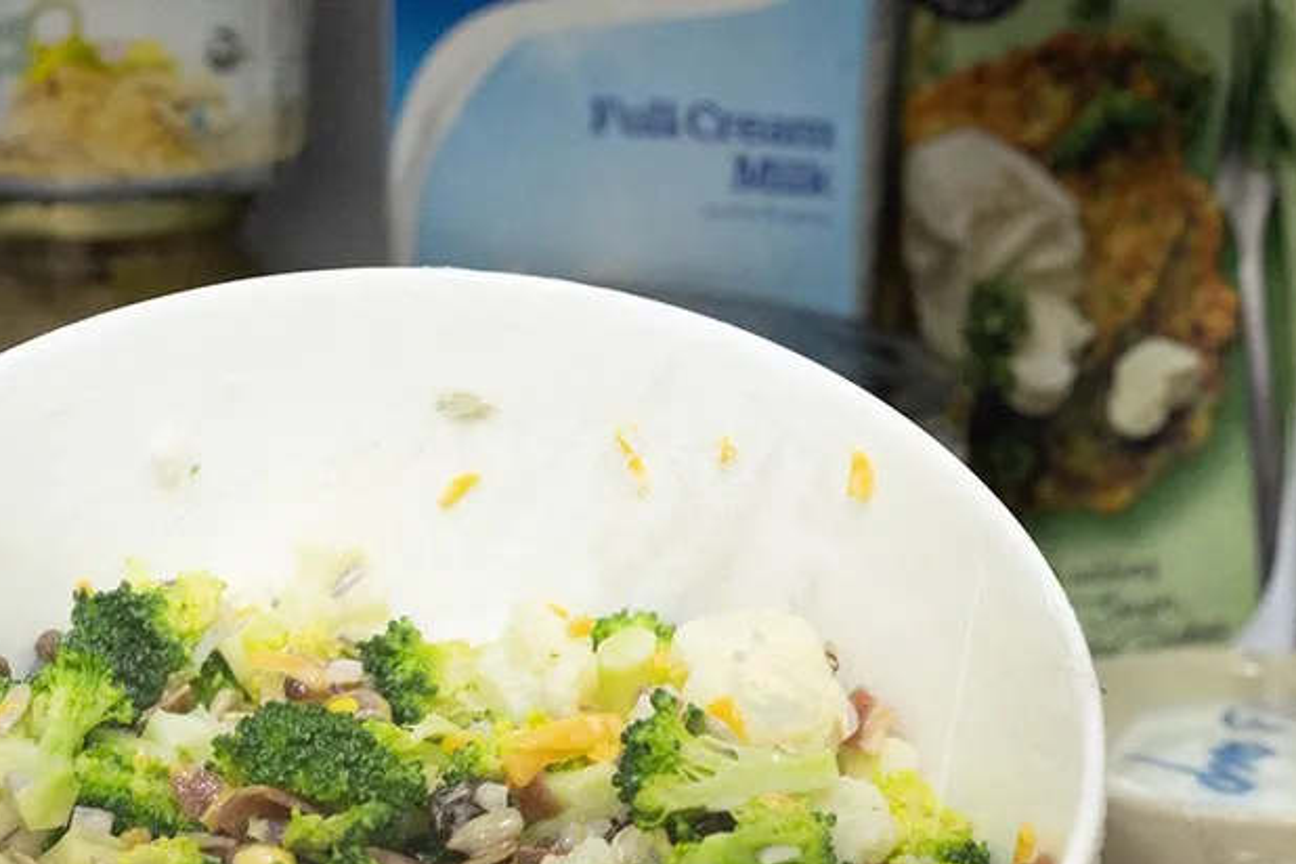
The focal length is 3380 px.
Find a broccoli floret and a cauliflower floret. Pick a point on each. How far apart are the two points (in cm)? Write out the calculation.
Broccoli floret: at (705, 768), depth ~ 56.1 cm
Cauliflower floret: at (766, 678), depth ~ 57.5 cm
Gap in the image plane ~ 1.9 cm
Depth gap = 57.5 - 56.1 = 1.4 cm
Straight-line distance = sqrt(gap in the image plane**2 + depth gap**2) = sqrt(1.9**2 + 1.4**2) = 2.4 cm
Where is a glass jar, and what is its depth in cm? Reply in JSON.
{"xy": [49, 273], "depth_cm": 77.4}
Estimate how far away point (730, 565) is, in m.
0.612
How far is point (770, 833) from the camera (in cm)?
54.9
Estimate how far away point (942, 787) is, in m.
0.576
